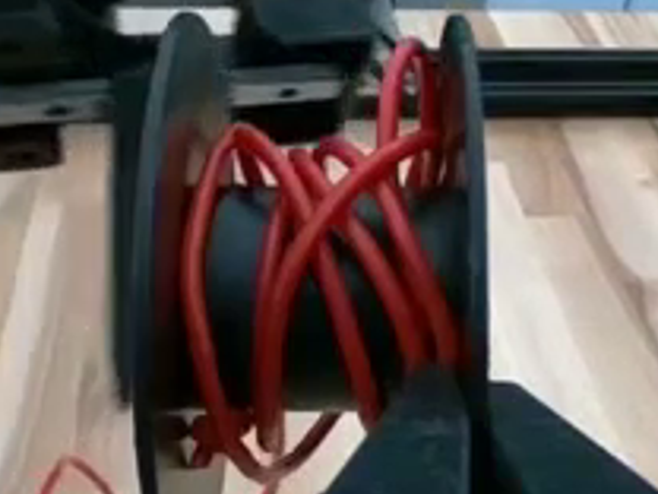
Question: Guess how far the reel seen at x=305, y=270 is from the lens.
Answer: Looks like 12.3 centimeters.

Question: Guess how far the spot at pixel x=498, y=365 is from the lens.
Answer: Looks like 54.9 centimeters.

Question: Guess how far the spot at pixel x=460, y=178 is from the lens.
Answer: Looks like 12.1 centimeters.

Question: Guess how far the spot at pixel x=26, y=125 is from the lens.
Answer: Looks like 26.3 centimeters.

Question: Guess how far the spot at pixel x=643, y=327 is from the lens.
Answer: Looks like 57.6 centimeters.

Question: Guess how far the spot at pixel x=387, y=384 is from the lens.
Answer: Looks like 12.4 centimeters.

